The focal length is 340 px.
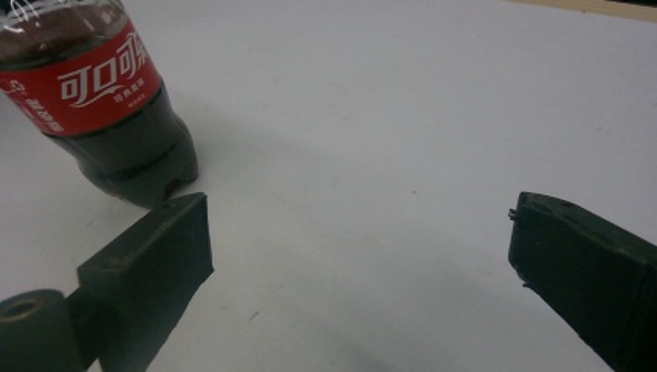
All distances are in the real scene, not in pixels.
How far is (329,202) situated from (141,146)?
0.338 ft

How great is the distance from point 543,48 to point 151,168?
0.998 ft

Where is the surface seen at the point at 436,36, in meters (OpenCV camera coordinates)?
(0.097, -0.134, 0.302)

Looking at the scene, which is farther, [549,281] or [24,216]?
[24,216]

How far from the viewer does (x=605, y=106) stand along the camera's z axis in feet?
0.734

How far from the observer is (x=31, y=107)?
5.53 inches

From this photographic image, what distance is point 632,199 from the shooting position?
177mm

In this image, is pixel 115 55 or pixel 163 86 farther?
pixel 163 86

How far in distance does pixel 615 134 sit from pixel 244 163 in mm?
235

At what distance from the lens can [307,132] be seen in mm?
234

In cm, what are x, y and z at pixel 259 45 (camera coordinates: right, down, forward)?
(-6.5, -13.4, 32.1)

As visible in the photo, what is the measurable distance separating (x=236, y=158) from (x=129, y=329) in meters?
0.172

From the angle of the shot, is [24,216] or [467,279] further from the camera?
[24,216]

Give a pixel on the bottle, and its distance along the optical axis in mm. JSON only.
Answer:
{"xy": [99, 101], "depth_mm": 146}

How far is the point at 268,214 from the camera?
0.634 feet

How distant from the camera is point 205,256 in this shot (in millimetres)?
87

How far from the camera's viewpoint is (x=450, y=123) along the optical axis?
0.745ft

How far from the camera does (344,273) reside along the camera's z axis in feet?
0.544
